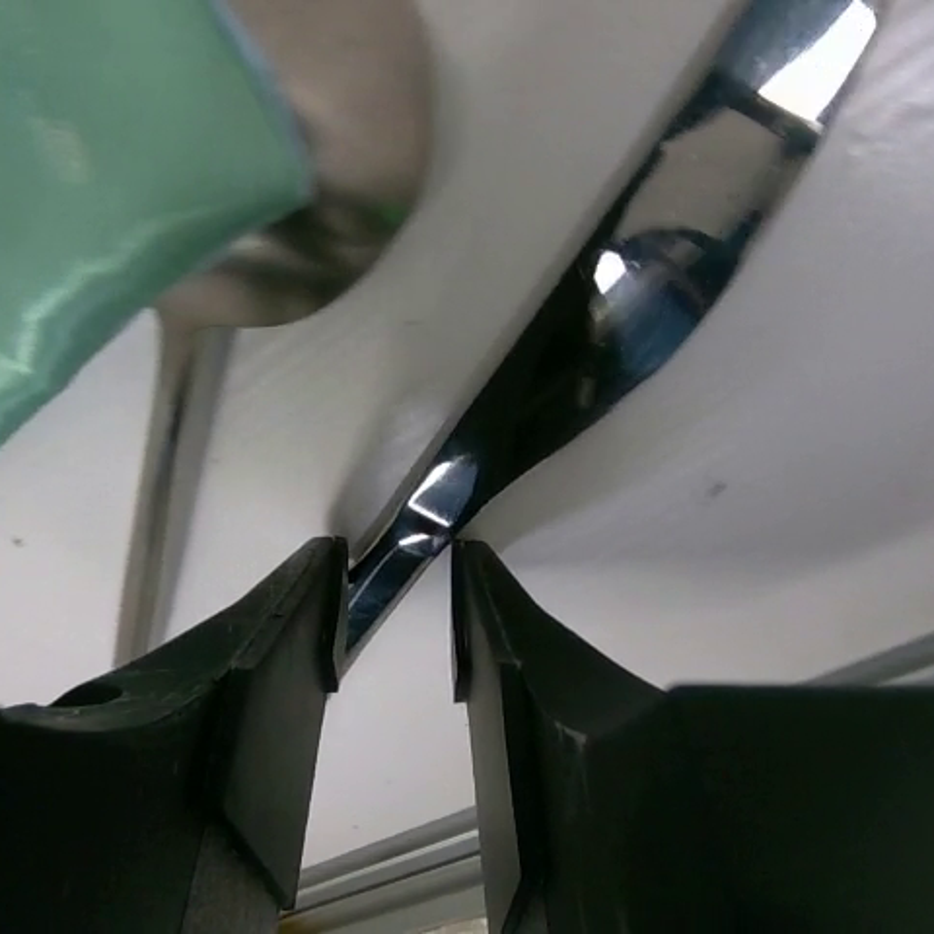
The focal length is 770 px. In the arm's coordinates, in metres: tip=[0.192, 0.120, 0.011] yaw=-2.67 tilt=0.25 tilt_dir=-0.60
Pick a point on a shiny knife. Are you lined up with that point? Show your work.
Shiny knife: pixel (645, 290)
Going straight down, the gripper lands at: (397, 559)
Gap right in the image ~ 0.038 m
Gap up in the image ~ 0.058 m
Image right, in the arm's axes = (cos(yaw), sin(yaw)) = (cos(-2.67), sin(-2.67)) = (-0.891, -0.454)
Image up, in the arm's axes = (-sin(yaw), cos(yaw)) = (0.454, -0.891)
Move = gap right * image right + gap up * image up = 0.038 * (-0.891, -0.454) + 0.058 * (0.454, -0.891) = (-0.008, -0.069) m
Goal = tip + move = (0.192, 0.120) + (-0.008, -0.069) = (0.184, 0.051) m
Length of the move = sqrt((-0.008)**2 + (-0.069)**2) = 0.069 m
Lined up (within 0.02 m)? 0.069 >= 0.02, so no
